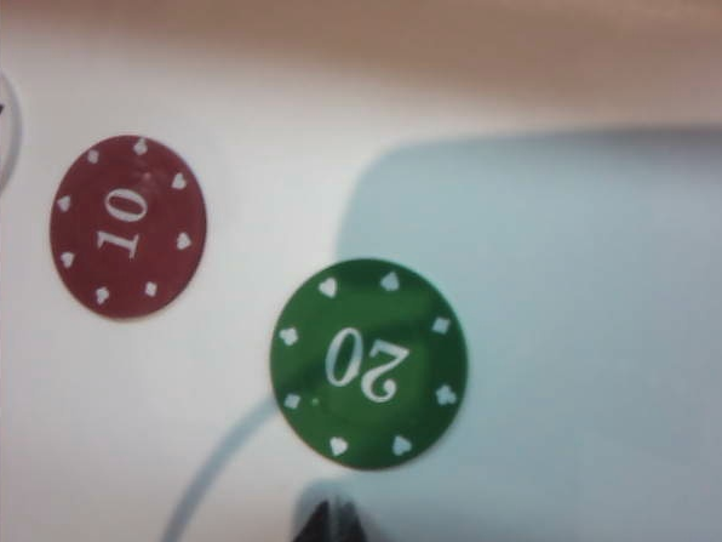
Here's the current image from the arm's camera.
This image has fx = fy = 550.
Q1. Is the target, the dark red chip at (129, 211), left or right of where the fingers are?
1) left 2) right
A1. 1

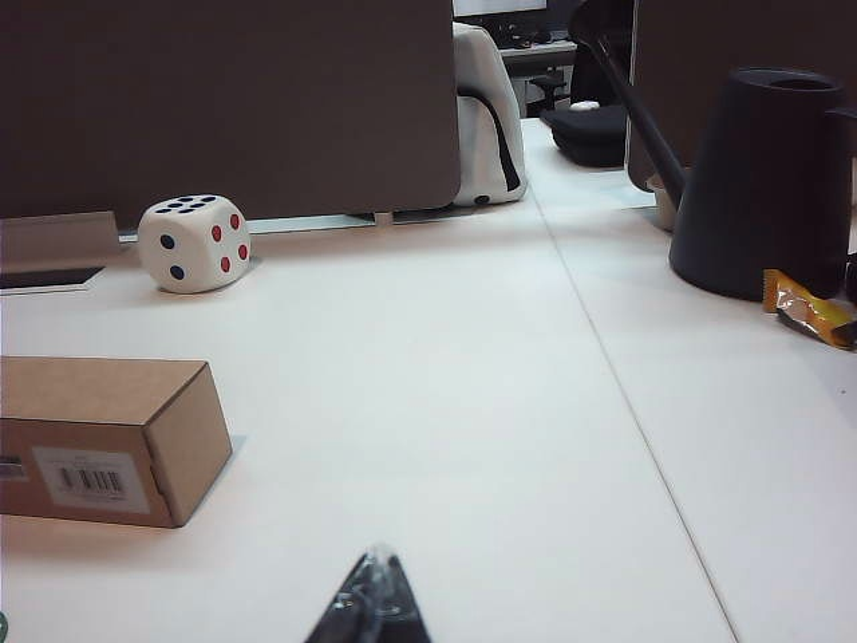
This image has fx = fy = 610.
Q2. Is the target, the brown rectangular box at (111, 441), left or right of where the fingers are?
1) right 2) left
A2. 2

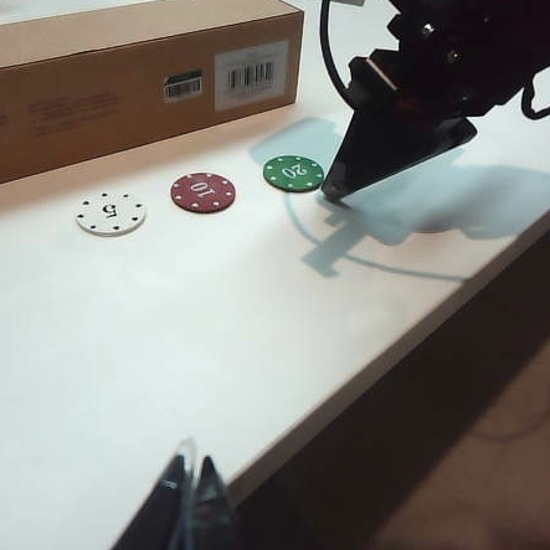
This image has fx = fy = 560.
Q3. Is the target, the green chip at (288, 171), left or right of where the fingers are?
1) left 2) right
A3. 2

